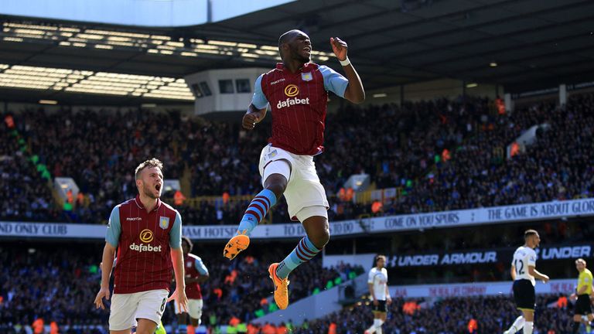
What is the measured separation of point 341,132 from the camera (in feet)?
172

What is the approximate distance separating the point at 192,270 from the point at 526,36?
25.3 metres

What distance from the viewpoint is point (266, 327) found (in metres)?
35.4

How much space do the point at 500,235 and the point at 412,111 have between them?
36.3ft

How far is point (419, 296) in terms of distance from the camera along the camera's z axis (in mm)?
41062

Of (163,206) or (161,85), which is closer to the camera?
(163,206)

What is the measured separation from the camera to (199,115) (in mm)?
51094

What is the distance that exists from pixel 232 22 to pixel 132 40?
6.13 metres

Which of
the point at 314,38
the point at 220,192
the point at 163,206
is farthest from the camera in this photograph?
the point at 220,192

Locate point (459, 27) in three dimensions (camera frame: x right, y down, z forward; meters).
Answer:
(6.67, -5.72, 38.31)

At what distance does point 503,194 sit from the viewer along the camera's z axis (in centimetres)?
3856

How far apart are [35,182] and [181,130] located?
400 inches

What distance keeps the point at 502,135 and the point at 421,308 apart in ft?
38.2

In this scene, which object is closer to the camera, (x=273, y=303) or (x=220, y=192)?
(x=273, y=303)

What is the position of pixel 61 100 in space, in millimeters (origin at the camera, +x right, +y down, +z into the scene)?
(-14010, -3934, 55625)

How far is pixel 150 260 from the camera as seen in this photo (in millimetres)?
9766

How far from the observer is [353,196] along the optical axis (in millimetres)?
47000

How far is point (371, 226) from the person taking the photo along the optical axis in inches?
1732

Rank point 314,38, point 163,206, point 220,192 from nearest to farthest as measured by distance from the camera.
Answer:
point 163,206, point 314,38, point 220,192

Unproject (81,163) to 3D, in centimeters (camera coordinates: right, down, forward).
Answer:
(-1174, -19, 5097)

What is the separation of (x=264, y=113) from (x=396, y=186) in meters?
36.5

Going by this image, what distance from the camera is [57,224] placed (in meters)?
45.8

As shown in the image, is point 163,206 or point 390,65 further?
point 390,65
